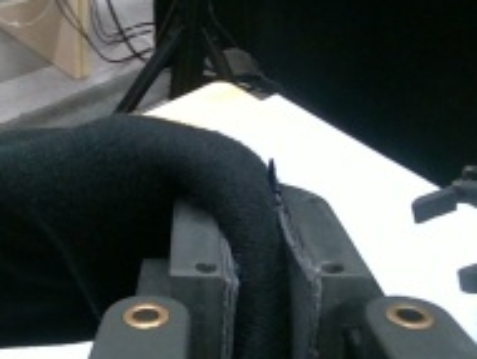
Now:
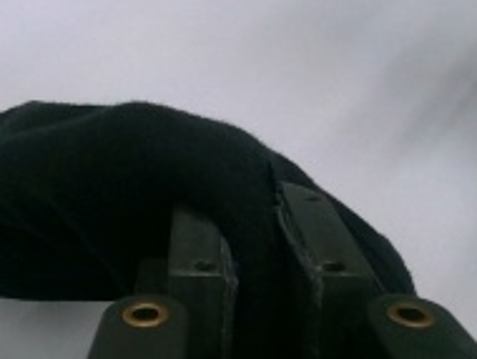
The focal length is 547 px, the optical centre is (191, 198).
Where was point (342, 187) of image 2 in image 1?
hidden
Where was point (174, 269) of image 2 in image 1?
on the gripper
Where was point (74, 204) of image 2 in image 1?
moved
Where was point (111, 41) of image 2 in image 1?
hidden
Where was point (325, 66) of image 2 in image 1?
hidden
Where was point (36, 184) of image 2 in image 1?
moved
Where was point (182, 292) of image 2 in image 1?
on the gripper
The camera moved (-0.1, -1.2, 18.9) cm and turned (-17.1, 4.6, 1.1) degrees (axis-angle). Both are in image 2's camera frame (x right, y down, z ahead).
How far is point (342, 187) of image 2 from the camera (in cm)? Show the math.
Match in image 1: hidden, so can't triangulate
Estimated depth ~ 32.7 cm
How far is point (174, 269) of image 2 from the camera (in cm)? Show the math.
Match in image 1: it moves with the camera, so can't triangulate
Estimated depth ~ 7.8 cm
